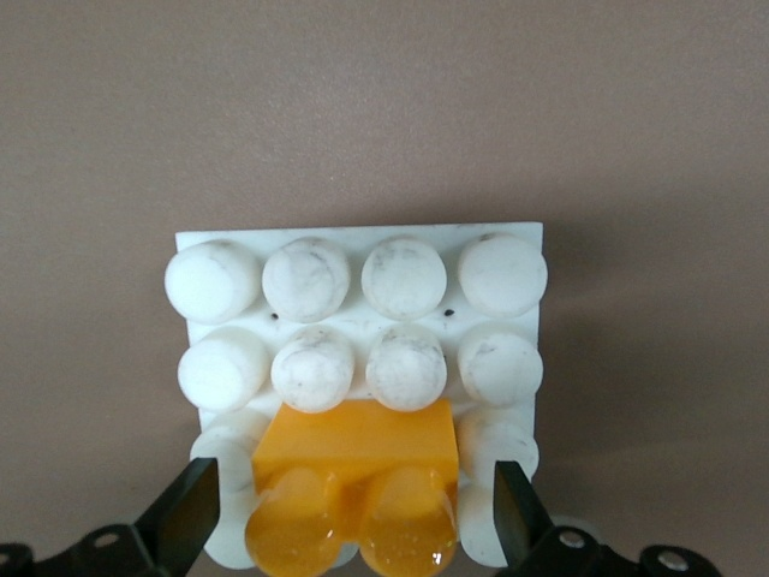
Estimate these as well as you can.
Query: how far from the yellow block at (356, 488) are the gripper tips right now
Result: Close to 1.0 inches.
